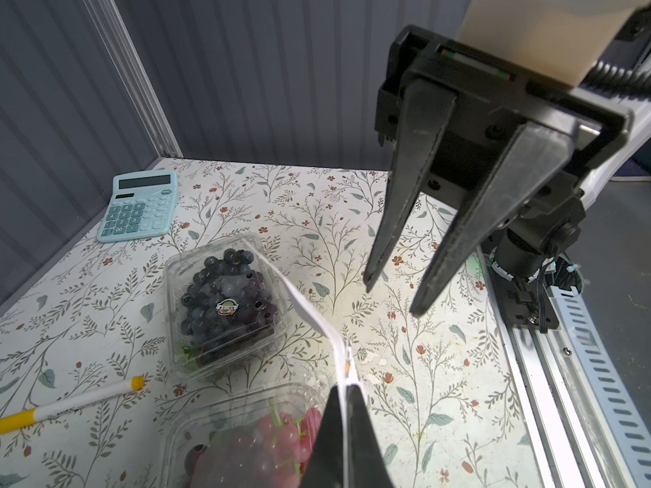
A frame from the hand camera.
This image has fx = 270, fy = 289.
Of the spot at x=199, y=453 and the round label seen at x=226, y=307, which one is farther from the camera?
The round label seen at x=226, y=307.

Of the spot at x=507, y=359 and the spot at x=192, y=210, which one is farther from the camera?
The spot at x=192, y=210.

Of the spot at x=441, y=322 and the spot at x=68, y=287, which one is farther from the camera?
The spot at x=68, y=287.

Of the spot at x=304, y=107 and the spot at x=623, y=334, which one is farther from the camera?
The spot at x=304, y=107.

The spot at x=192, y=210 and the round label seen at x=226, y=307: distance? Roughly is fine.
0.31m.

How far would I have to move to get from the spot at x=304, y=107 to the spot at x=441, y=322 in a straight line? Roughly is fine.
0.51m.

